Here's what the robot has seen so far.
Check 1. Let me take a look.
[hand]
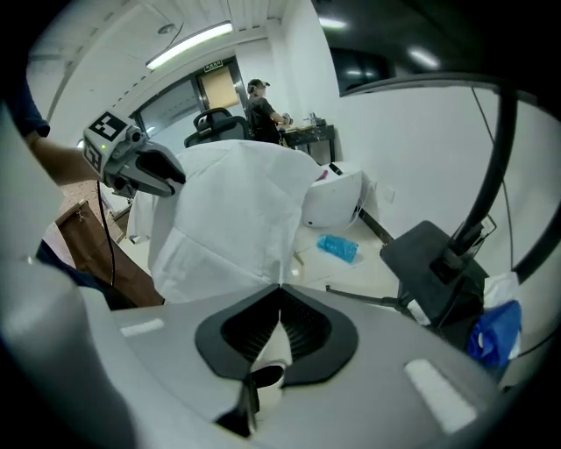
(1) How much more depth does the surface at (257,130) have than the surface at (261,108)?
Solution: 8.0 inches
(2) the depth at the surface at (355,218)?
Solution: 45.7 inches
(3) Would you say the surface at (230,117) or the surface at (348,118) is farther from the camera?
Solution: the surface at (348,118)
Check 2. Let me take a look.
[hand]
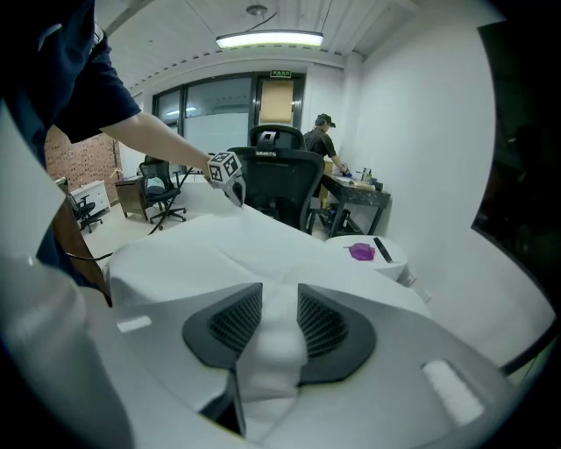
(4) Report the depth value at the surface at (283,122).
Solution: 84.2 inches
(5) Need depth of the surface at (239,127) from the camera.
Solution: 84.9 inches
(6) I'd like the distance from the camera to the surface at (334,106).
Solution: 66.1 inches
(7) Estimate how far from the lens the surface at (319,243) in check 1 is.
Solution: 41.0 inches
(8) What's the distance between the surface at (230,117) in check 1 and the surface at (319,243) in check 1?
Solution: 43.4 inches
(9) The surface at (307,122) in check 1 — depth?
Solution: 58.9 inches
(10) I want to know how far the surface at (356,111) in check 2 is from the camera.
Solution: 56.9 inches
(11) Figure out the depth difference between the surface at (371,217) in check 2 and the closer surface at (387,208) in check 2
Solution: 8.1 inches
